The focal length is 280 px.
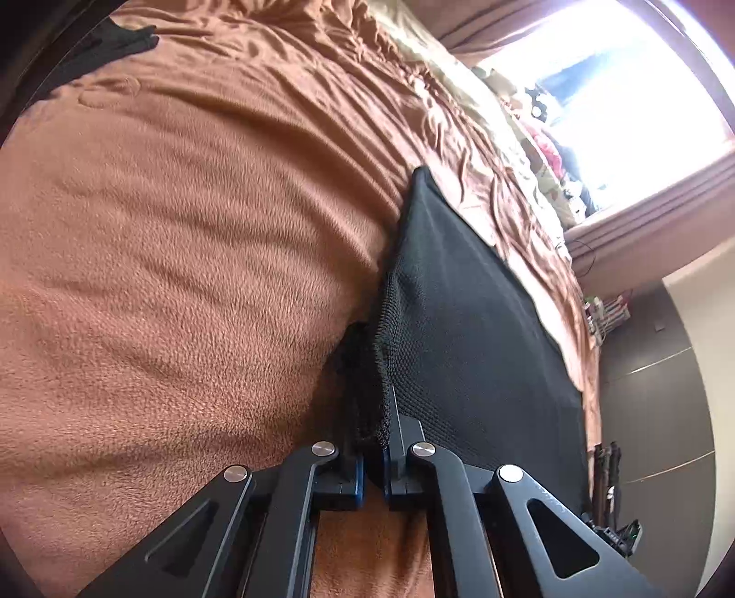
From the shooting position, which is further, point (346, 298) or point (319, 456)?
point (346, 298)

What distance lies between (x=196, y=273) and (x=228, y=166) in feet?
0.239

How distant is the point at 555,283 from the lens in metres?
0.610

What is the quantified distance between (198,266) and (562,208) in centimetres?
185.8

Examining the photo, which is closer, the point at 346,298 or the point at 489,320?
the point at 346,298

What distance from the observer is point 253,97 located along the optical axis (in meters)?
0.166

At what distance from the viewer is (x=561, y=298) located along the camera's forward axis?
62.4 centimetres

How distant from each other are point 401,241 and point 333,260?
54mm

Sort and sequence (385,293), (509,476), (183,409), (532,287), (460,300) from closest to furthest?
(509,476), (183,409), (385,293), (460,300), (532,287)

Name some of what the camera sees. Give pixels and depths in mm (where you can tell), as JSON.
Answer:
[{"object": "brown fleece blanket", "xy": [183, 257], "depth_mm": 103}, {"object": "black knitted garment", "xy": [464, 317], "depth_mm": 216}, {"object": "bright window", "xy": [619, 92]}]

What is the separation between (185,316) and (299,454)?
2.75 inches

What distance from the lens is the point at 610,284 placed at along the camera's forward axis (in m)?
1.373

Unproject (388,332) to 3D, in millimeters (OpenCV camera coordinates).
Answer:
(10, 7, 143)

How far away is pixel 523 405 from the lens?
0.816 ft

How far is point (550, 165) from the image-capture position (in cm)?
124.5

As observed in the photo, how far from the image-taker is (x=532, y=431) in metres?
0.248

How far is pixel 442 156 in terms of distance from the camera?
42.0 cm

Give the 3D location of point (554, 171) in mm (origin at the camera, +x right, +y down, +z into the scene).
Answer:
(1104, -878, 1262)
